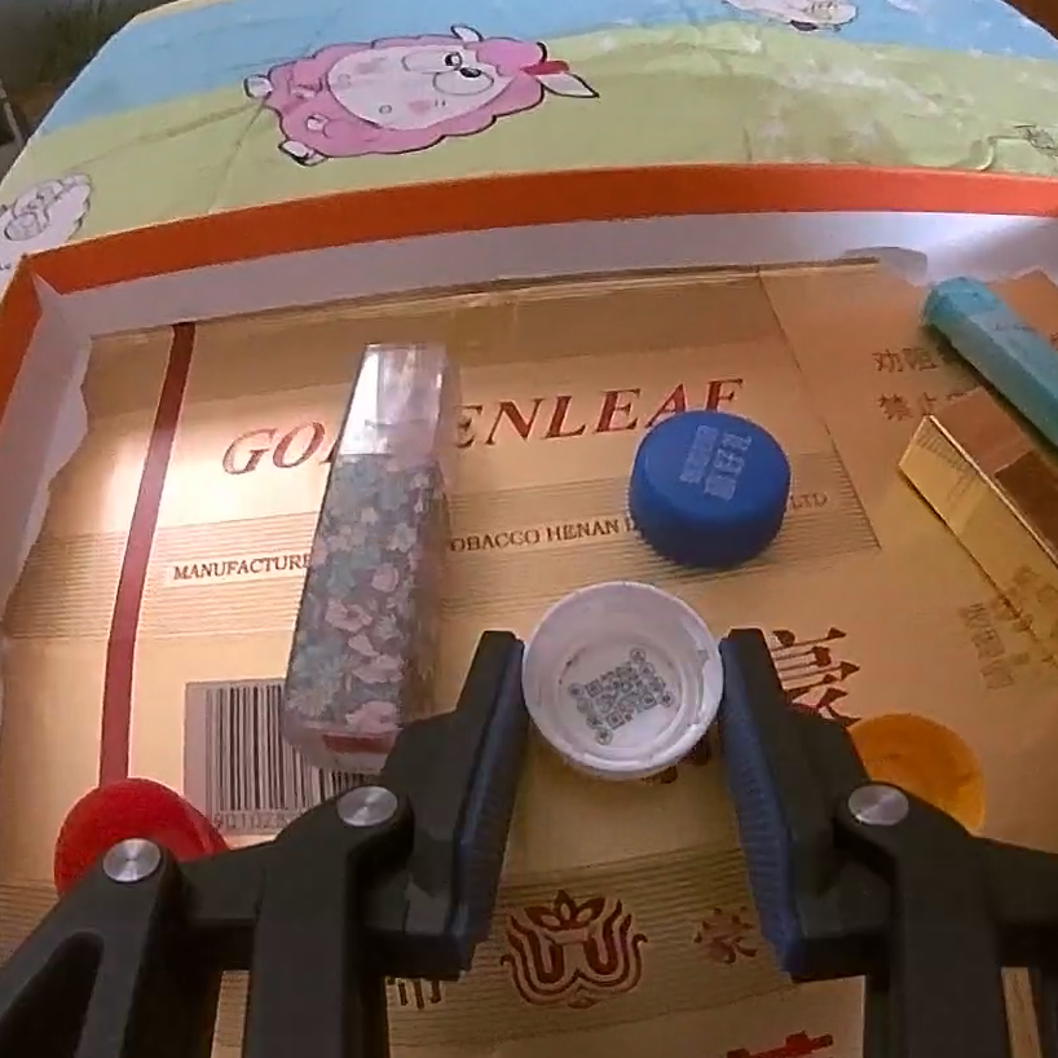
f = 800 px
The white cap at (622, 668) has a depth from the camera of 0.12 m.
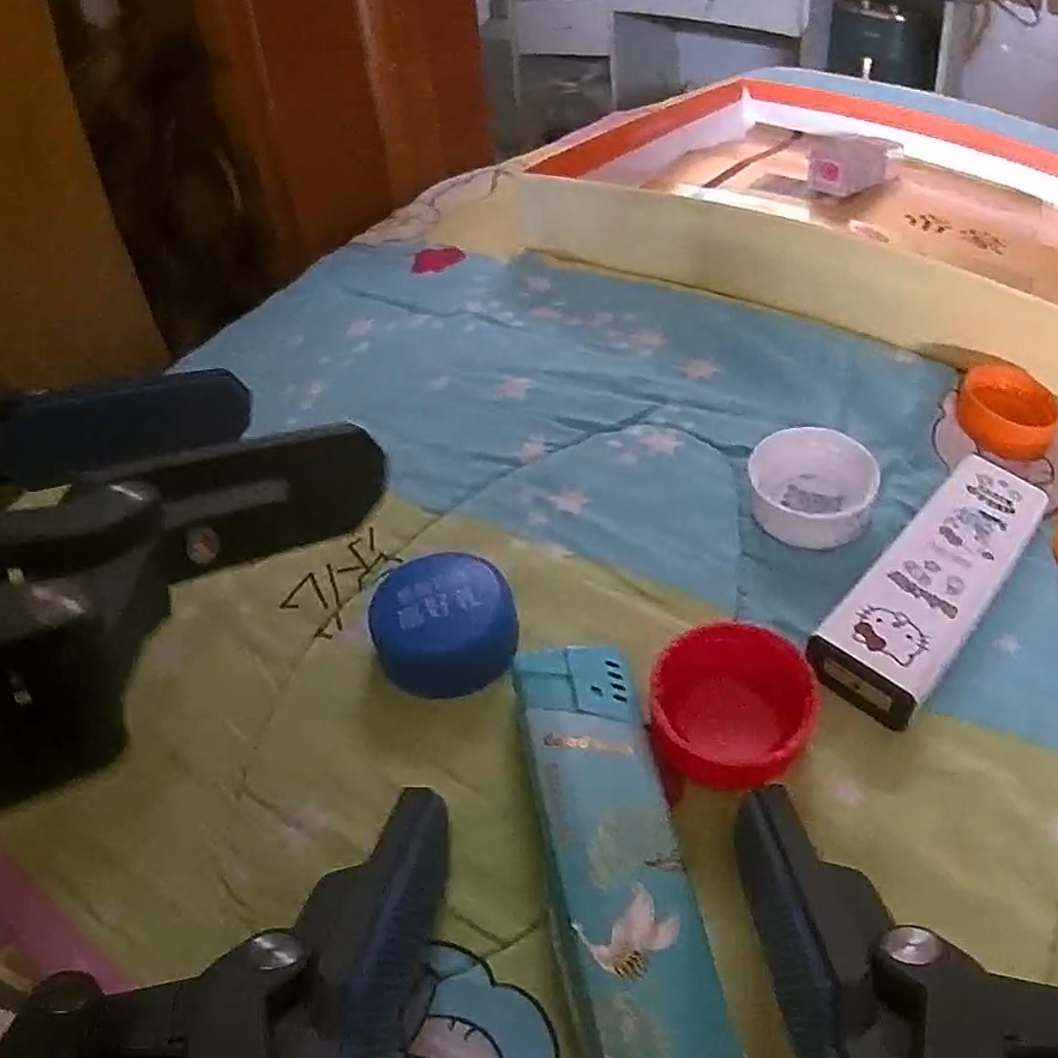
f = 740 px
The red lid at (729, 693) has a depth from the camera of 0.14 m.
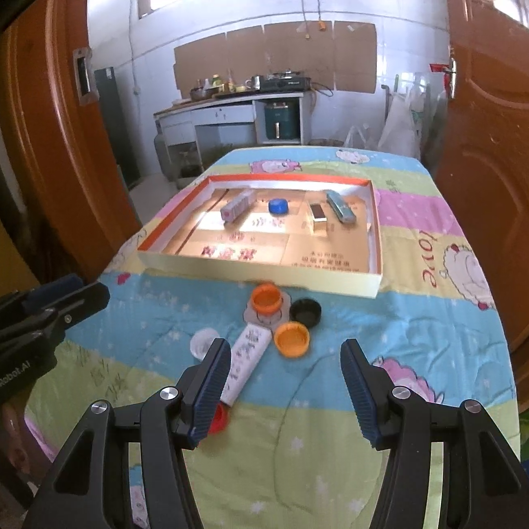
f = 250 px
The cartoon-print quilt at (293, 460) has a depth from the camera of 0.15 m.
